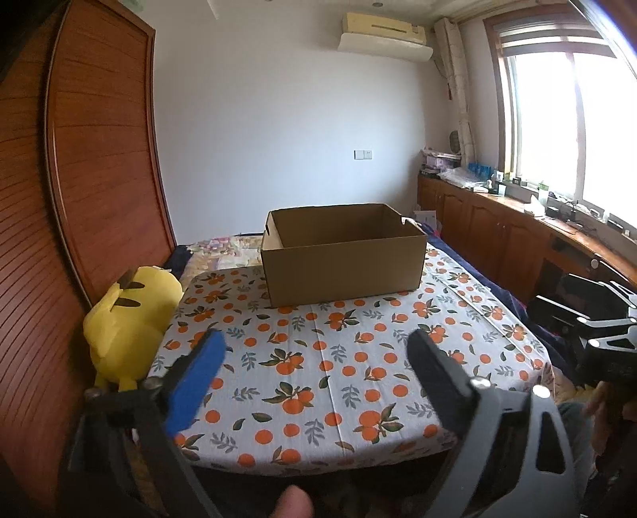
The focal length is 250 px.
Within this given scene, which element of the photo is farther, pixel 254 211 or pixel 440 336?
pixel 254 211

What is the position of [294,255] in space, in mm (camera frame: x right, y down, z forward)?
(-36, -15, 405)

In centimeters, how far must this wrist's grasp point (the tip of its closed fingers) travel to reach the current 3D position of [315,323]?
29.4

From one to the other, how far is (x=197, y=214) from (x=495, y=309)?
91.60 inches

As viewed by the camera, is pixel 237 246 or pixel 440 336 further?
pixel 237 246

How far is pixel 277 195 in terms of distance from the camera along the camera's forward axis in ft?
7.027

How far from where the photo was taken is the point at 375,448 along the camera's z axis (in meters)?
0.215

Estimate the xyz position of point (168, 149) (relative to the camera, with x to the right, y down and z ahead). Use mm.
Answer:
(-1354, -1046, 1751)

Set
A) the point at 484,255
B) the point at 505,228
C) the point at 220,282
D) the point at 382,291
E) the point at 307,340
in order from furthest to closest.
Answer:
the point at 484,255, the point at 505,228, the point at 220,282, the point at 382,291, the point at 307,340

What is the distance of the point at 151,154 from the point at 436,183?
2.165 meters

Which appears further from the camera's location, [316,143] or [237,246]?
[316,143]

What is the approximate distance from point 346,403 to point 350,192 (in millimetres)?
2152

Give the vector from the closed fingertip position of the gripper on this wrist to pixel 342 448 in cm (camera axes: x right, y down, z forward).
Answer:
(3.0, 17.2, 8.7)

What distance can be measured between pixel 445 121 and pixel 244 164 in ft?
6.779

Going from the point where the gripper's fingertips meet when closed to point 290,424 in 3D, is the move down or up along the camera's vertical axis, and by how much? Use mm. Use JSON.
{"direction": "down", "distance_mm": 159}

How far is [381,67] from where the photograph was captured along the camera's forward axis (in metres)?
1.674

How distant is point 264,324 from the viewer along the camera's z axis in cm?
41.8

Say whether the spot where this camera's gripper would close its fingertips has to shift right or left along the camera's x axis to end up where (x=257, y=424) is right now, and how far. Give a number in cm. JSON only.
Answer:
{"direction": "left", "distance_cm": 7.3}

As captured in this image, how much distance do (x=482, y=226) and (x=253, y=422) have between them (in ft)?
5.943

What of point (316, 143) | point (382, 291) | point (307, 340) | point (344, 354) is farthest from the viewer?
point (316, 143)

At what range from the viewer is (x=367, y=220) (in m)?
0.635

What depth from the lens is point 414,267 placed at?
17.87 inches

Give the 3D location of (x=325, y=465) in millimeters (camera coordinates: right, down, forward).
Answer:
(10, 226, 207)

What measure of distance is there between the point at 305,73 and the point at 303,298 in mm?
2104

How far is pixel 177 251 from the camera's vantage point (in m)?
1.157

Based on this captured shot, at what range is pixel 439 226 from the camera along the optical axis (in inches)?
79.37

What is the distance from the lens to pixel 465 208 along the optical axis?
1614 mm
